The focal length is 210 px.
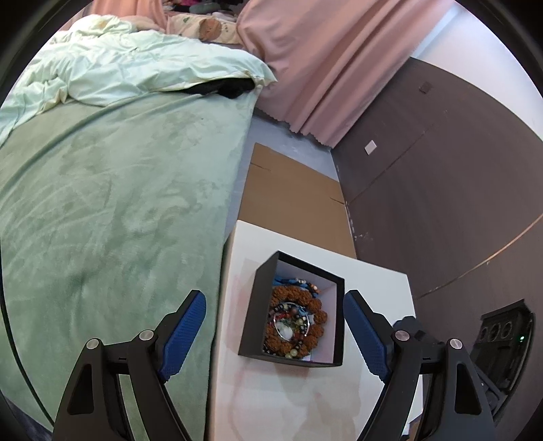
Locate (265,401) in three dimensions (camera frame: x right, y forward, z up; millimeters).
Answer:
(-9, 178, -184)

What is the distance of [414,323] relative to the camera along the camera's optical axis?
0.139 meters

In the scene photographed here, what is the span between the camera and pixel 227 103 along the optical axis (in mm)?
486

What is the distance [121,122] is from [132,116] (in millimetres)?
33

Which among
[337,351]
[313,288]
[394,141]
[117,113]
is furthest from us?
[394,141]

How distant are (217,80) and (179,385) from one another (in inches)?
25.67

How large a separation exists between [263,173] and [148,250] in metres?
0.941

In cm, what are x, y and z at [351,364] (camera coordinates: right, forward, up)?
(11.6, 25.3, -19.1)

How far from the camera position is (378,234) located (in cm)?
97.6

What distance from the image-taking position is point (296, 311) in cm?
23.1

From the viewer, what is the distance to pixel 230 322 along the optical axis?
0.706 feet

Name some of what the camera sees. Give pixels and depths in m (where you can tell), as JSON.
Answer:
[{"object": "black box", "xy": [255, 305], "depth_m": 0.215}, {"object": "white table", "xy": [305, 400], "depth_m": 0.197}, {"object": "pale duvet", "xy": [136, 68]}, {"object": "green blanket", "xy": [119, 221], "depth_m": 0.205}, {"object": "brown beaded bracelet", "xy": [317, 315]}, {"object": "dark wall panel", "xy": [441, 170], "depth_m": 0.675}]

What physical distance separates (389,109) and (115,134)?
147.5 cm

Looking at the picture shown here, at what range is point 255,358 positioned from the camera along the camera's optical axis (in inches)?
7.95

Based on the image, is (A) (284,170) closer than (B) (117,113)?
No

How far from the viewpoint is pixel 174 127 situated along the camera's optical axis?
0.337m

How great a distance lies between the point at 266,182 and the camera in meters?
1.052
